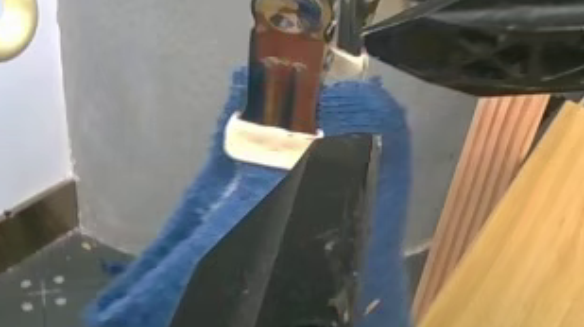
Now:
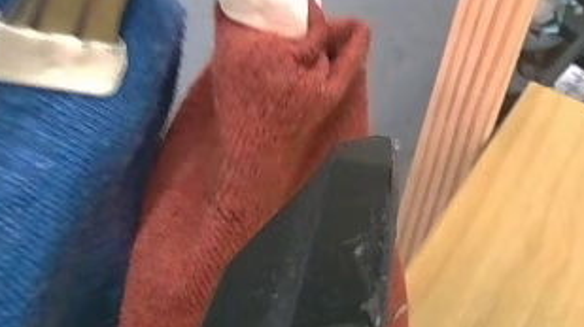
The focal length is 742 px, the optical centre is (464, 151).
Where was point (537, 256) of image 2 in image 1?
[569, 269]
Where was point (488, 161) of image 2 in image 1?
[524, 177]
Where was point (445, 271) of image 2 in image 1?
[482, 281]
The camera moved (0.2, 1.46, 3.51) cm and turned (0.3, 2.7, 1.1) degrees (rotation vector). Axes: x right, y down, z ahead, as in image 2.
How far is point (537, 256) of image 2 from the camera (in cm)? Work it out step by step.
Same point in image 1: (569, 269)
Lens distortion: small
With the camera's turn undone = (569, 269) rotated by (-0.3, -2.7, -1.1) degrees = (536, 271)
Disparity in y = 271 - 256 = 15 px
Pixels from centre = 271 - 151 = 120 px
Depth = (focal length * move down - pixels from centre * move ahead) / disparity = (742 * 1.46 - 120 * 3.51) / 15 = (1083.32 - 421.2) / 15 = 662.12 / 15 = 44.1 cm
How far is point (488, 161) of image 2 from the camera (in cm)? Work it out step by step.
Same point in image 1: (524, 177)
Lens distortion: small
With the camera's turn undone = (524, 177) rotated by (-0.3, -2.7, -1.1) degrees = (489, 180)
Disparity in y = 180 - 161 = 19 px
Pixels from centre = 180 - 151 = 29 px
Depth = (focal length * move down - pixels from centre * move ahead) / disparity = (742 * 1.46 - 29 * 3.51) / 19 = (1083.32 - 101.79) / 19 = 981.53 / 19 = 51.7 cm
